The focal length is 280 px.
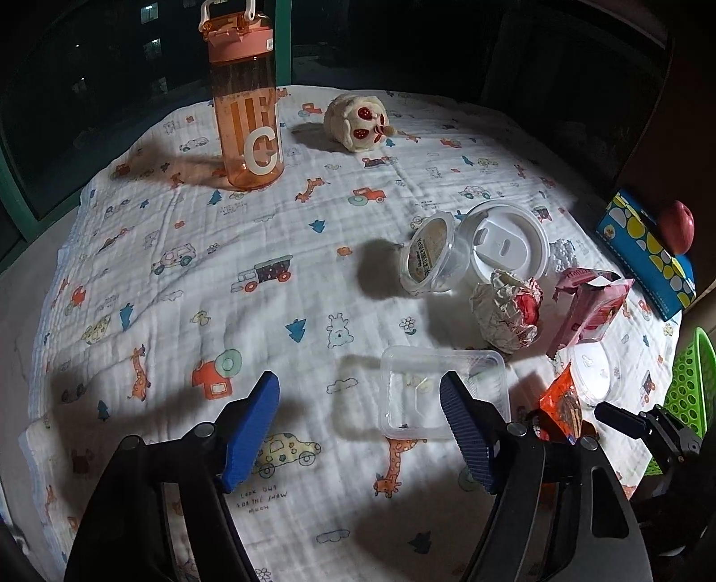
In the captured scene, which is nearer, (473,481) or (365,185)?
(473,481)

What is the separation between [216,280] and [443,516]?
0.260 m

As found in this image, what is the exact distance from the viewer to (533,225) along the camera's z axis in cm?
20.2

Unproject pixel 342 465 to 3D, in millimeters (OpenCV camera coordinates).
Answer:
(-10, 103, 156)

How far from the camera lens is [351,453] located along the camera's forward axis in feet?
0.526

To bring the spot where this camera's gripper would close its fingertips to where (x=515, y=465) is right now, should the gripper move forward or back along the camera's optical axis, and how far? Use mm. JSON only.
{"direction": "back", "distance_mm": 74}

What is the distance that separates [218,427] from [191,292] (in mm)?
180

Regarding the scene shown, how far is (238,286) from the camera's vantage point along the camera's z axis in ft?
0.726

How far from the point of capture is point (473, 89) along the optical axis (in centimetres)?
55.8

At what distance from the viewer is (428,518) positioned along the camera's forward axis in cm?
13.7

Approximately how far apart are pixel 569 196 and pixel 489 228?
1.209 ft

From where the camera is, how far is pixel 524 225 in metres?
0.204

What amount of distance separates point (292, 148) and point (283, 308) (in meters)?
0.274

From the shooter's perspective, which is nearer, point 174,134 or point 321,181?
point 321,181

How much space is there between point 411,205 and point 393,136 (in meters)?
0.194

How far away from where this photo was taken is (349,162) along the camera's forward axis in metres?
0.337

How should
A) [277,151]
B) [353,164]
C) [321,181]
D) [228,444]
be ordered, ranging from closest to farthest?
[228,444] < [277,151] < [321,181] < [353,164]

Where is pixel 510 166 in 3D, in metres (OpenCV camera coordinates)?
(0.276, -0.248, 0.396)

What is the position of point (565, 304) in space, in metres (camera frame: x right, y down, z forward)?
(0.170, 0.000, 0.179)

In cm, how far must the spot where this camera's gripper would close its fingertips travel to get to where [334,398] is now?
5.9

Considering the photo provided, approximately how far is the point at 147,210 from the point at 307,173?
0.732ft

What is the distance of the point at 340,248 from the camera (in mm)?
252

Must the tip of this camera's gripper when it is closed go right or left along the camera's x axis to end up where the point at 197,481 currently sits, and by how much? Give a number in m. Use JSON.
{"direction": "left", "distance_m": 0.041}

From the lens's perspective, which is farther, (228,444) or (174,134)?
(174,134)

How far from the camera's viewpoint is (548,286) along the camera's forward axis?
198 mm

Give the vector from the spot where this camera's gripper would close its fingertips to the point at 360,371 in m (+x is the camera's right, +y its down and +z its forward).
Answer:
(0.002, 0.013, 0.062)

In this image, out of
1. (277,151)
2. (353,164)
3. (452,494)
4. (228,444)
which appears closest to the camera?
(228,444)
